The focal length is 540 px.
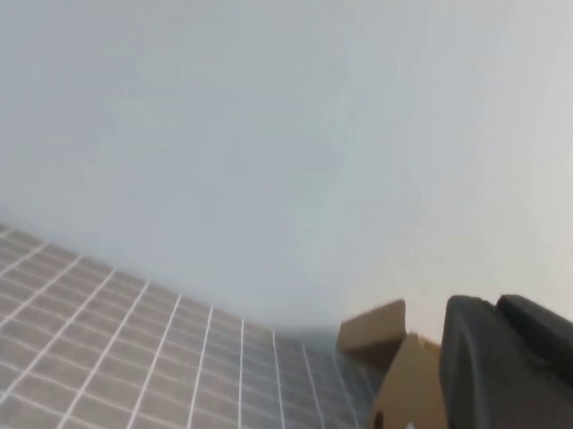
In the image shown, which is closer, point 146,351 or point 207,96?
point 146,351

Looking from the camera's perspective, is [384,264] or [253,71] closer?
[253,71]

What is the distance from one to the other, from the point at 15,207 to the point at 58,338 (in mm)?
283

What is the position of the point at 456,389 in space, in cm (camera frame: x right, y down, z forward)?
(2.4, 2.3, 7.7)

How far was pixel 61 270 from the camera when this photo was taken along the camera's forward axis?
636 millimetres

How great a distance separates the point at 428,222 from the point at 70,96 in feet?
1.622

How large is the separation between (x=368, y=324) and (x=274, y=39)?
36.9cm

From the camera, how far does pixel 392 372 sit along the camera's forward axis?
0.551 metres

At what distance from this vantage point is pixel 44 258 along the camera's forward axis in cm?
64.6

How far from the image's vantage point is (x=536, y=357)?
85mm

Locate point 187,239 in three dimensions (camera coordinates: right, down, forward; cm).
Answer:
(-12.9, 1.8, 72.9)

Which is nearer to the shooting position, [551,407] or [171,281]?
[551,407]

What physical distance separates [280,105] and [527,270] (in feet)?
1.374

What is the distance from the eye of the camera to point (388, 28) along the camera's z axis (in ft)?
2.238

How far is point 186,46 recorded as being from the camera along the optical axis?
67.1cm

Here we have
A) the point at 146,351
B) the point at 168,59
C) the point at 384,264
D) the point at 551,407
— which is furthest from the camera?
the point at 384,264

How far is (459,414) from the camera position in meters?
0.068

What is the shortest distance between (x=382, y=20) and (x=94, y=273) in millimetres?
473

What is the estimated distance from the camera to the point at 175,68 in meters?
0.677

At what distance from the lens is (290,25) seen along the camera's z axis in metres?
0.673

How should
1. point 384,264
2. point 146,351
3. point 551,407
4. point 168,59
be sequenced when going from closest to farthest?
point 551,407, point 146,351, point 168,59, point 384,264

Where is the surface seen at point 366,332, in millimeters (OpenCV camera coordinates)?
(98, 126, 645)

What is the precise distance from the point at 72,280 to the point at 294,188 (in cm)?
29.6
